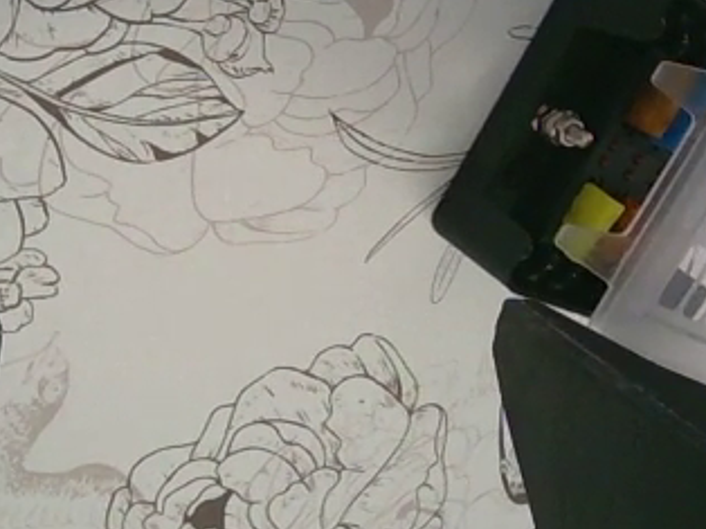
Find the distance between point (297, 100) and the camera. (in inches) Tell me briefly. Answer: Maybe 8.3 in.
Find the distance between point (259, 435) and the camera. (in inches) Tell me briefly. Answer: Maybe 10.2 in.
Find the distance between point (700, 410) and the camera. (in inches) Tell me briefly. Answer: Maybe 3.9 in.
